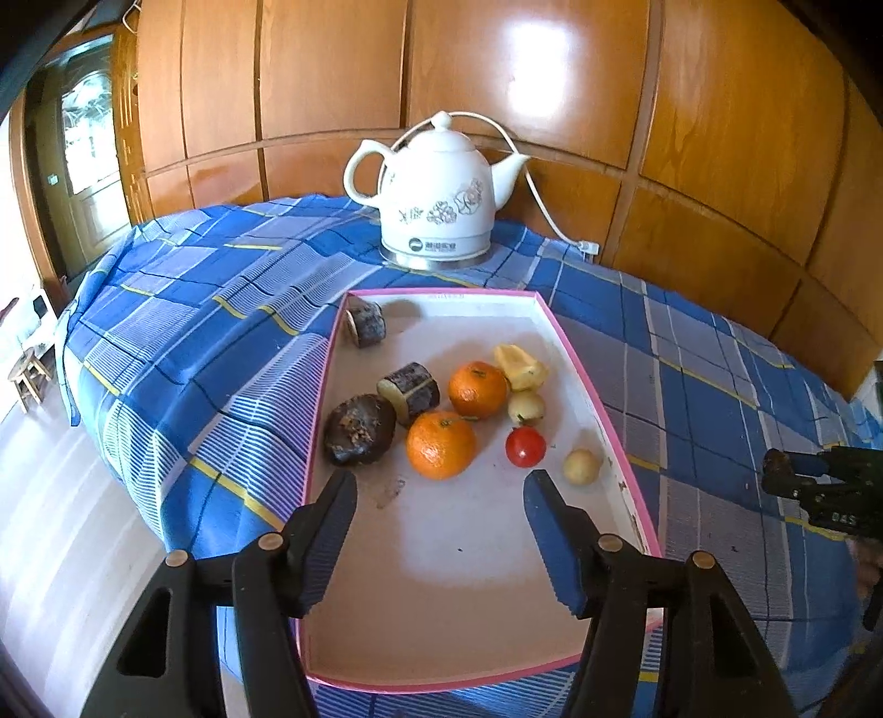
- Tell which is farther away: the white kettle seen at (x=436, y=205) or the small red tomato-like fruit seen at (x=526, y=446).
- The white kettle.
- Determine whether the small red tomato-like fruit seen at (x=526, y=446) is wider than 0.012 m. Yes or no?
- Yes.
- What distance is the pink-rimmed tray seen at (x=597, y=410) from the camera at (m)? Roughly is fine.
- ~0.22 m.
